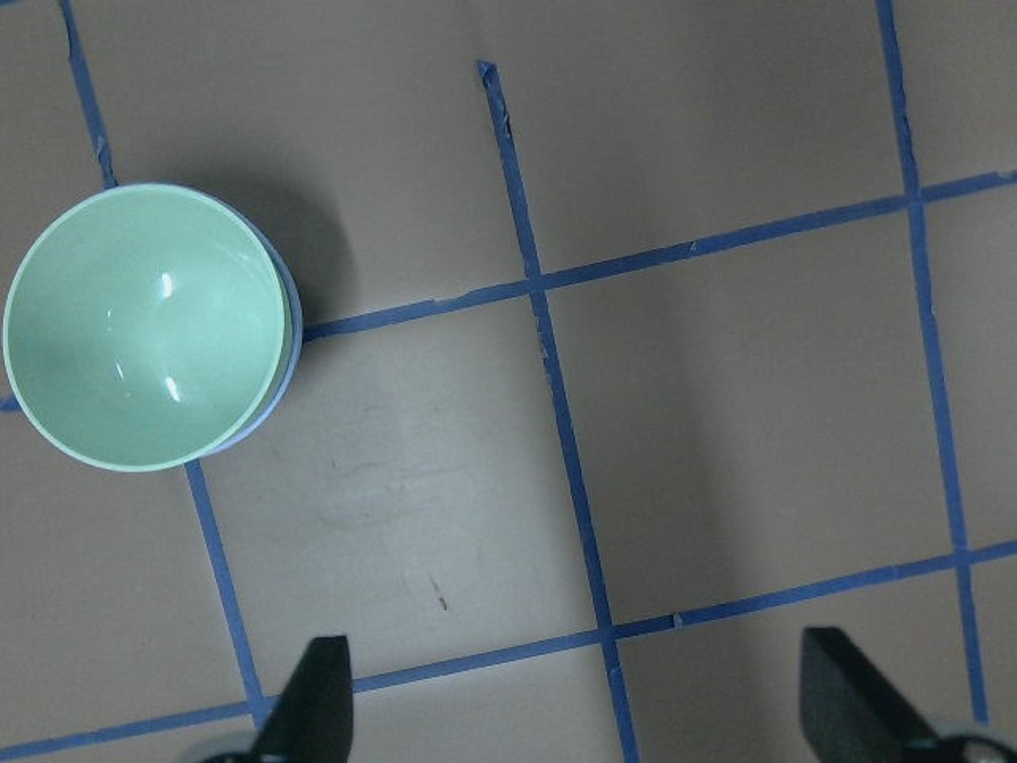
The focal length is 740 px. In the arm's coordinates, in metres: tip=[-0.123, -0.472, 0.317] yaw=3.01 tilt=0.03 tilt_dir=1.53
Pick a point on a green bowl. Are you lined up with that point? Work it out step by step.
Green bowl: at (150, 342)
Where the gripper would land: (531, 407)
Gap right in the image ≈ -0.232 m
Gap up in the image ≈ 0.046 m
Image right, in the arm's axes = (cos(yaw), sin(yaw)) = (cos(3.01), sin(3.01)) = (-0.991, 0.131)
Image up, in the arm's axes = (-sin(yaw), cos(yaw)) = (-0.131, -0.991)
Move = gap right * image right + gap up * image up = -0.232 * (-0.991, 0.131) + 0.046 * (-0.131, -0.991) = (0.224, -0.076) m
Goal = tip + move = (-0.123, -0.472) + (0.224, -0.076) = (0.101, -0.548) m
Distance to move = sqrt(0.224^2 + (-0.076)^2) = 0.237 m
Lined up (within 0.02 m)? 0.237 >= 0.02, so no
